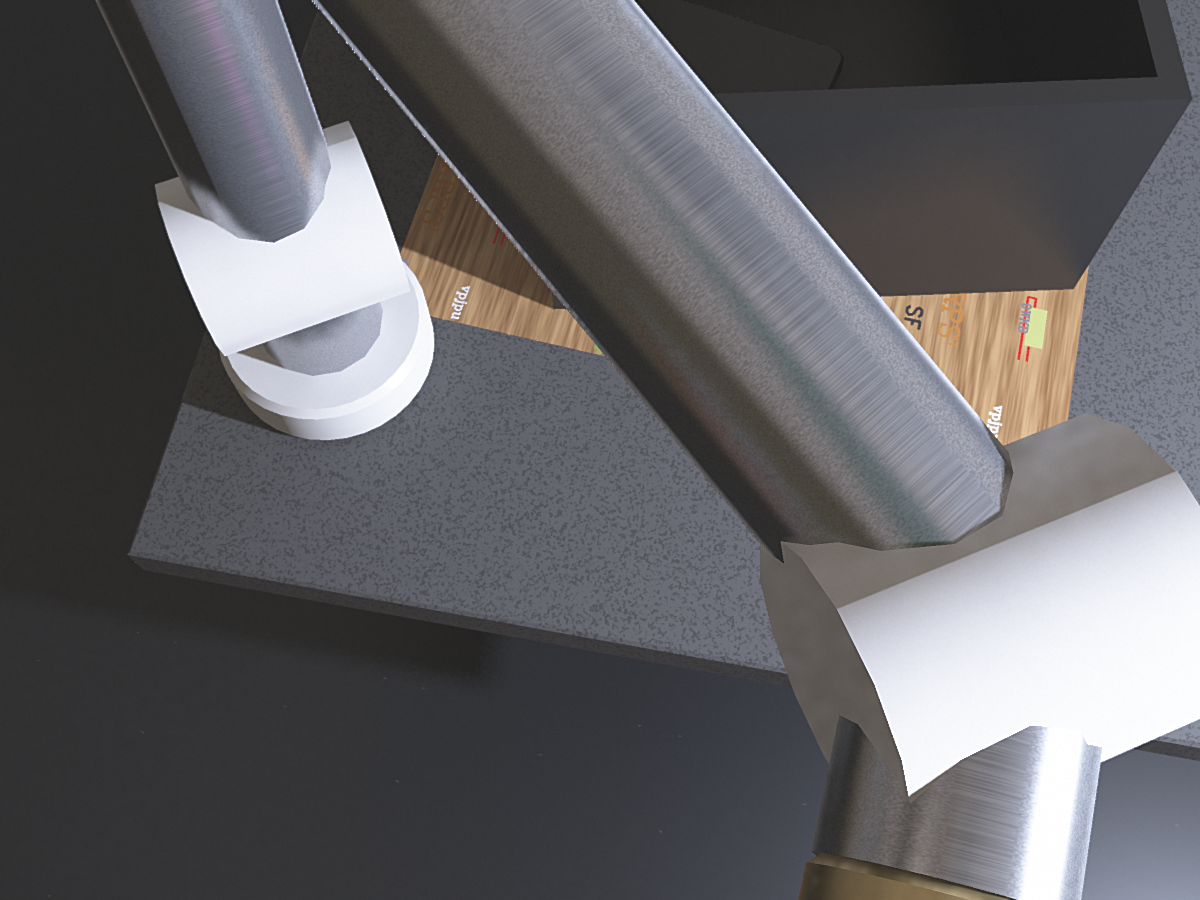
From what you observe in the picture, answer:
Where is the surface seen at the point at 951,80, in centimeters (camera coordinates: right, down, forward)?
(21.8, -22.9, 81.0)

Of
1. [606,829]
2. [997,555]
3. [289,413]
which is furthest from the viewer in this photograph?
[606,829]

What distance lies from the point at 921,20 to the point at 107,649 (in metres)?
0.96

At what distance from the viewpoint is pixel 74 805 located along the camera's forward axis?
1.24m

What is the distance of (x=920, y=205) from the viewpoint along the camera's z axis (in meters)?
0.67

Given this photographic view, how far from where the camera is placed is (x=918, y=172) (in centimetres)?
64.2

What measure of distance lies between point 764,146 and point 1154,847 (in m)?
0.90

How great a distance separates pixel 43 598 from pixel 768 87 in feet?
3.03

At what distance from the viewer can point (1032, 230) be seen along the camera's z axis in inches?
27.33

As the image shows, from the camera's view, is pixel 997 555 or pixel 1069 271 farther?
pixel 1069 271

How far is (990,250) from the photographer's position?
71.1cm

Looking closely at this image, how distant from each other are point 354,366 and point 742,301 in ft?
1.35

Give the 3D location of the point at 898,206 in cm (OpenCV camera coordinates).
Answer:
(15.3, -12.5, 66.9)

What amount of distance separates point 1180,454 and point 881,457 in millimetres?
460

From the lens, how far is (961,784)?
1.022 ft

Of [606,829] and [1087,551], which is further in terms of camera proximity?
[606,829]

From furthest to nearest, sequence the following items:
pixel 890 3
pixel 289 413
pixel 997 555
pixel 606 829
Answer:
pixel 606 829
pixel 890 3
pixel 289 413
pixel 997 555

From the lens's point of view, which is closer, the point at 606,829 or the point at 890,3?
the point at 890,3

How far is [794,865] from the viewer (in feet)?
3.96

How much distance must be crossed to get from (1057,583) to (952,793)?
0.06 metres

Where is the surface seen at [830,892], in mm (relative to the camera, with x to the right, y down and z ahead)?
(56, 108, 319)

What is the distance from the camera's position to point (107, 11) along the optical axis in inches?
20.01

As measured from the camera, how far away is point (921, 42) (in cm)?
82.2
